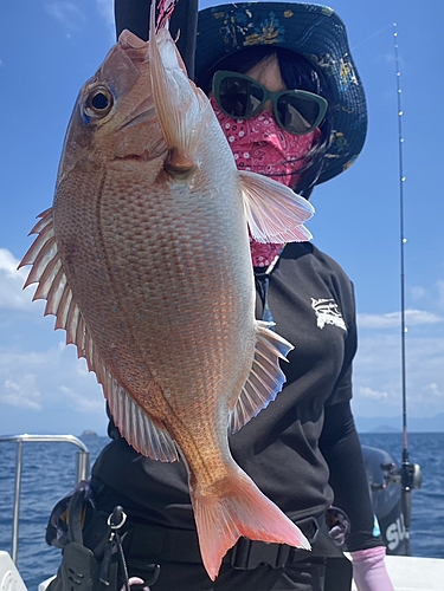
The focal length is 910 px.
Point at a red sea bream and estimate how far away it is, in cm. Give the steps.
Position in the image: (168, 280)
Endpoints: (121, 34), (216, 573)
Size in the image = √((216 − 121)² + (573 − 34)²) = 547 px
True size ≈ 52.6 cm
Distance = focal length × true size ÷ size in the image = 910 × 52.6 ÷ 547 = 87.5 cm
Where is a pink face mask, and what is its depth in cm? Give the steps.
Position in the image: (265, 158)
Endpoints: (261, 111), (272, 261)
Size in the image = √((272 − 261)² + (261 − 111)²) = 150 px
True size ≈ 19.4 cm
Distance = focal length × true size ÷ size in the image = 910 × 19.4 ÷ 150 = 117.7 cm
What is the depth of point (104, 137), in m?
0.873
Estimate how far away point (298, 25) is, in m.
1.215
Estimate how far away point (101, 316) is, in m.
0.863
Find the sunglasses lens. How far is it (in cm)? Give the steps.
Position in the image: (239, 97)
Endpoints: (218, 91), (261, 103)
Size in the image = √((261 − 218)² + (103 − 91)²) = 45 px
True size ≈ 5.7 cm
Distance = focal length × true size ÷ size in the image = 910 × 5.7 ÷ 45 = 115.3 cm
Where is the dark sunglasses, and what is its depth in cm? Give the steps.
Position in the image: (256, 96)
Endpoints: (213, 88), (323, 117)
Size in the image = √((323 − 213)² + (117 − 88)²) = 114 px
True size ≈ 14.6 cm
Distance = focal length × true size ÷ size in the image = 910 × 14.6 ÷ 114 = 116.5 cm
